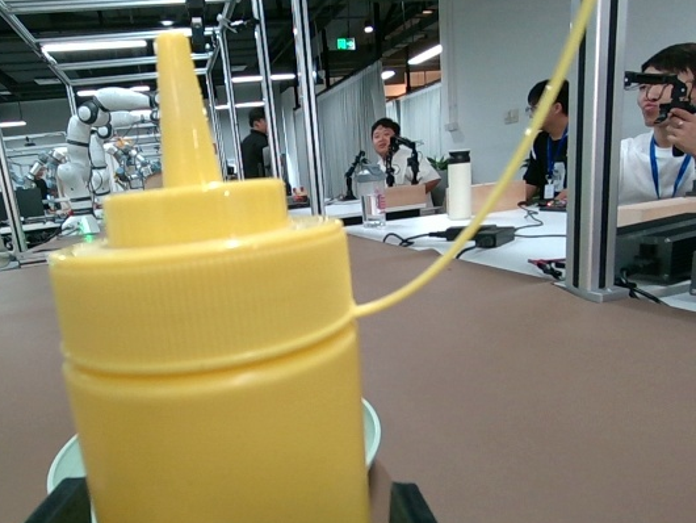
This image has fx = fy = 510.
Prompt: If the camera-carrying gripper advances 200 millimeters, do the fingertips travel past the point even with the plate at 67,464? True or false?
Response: true

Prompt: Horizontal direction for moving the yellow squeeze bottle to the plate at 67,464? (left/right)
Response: left

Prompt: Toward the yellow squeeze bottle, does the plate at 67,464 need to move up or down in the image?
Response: up

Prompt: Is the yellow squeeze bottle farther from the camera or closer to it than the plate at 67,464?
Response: closer

